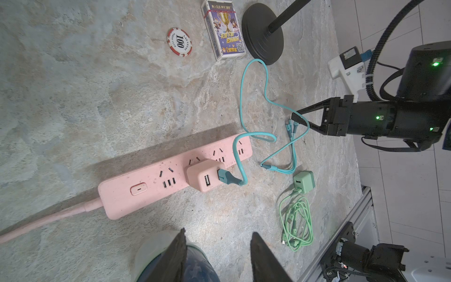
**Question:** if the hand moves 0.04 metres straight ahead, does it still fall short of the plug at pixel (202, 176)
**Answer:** Yes.

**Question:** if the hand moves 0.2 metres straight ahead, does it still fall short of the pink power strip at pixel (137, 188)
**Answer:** No.

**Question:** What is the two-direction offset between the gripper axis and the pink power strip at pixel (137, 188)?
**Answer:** 0.095 metres to the left / 0.034 metres down.

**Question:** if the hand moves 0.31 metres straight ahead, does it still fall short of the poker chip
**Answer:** No.

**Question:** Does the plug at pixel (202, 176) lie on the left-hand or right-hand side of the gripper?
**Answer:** Left.

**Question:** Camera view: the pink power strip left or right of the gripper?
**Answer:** Left.

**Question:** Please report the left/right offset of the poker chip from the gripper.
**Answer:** 0.061 metres to the left.

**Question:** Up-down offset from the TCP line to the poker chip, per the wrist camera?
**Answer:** 0.116 metres up.

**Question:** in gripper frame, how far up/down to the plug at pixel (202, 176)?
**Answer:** 0.020 metres down.

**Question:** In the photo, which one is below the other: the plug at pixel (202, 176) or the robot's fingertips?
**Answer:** The robot's fingertips.

